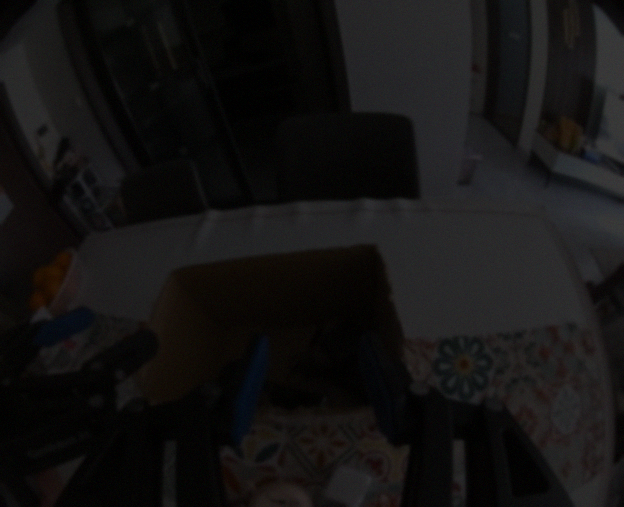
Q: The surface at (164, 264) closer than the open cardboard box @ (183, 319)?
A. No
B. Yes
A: A.
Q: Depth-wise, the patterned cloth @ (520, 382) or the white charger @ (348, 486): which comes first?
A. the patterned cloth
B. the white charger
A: B.
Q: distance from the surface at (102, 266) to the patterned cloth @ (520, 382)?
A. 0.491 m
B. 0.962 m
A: B.
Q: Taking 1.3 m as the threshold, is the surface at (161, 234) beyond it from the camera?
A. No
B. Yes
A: A.
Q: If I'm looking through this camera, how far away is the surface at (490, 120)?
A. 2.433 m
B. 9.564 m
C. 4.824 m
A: A.
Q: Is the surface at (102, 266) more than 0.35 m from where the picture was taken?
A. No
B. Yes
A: B.
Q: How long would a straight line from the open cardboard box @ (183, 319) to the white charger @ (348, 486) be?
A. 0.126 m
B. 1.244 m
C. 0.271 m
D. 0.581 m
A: C.
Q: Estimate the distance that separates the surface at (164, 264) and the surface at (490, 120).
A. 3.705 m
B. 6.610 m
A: A.
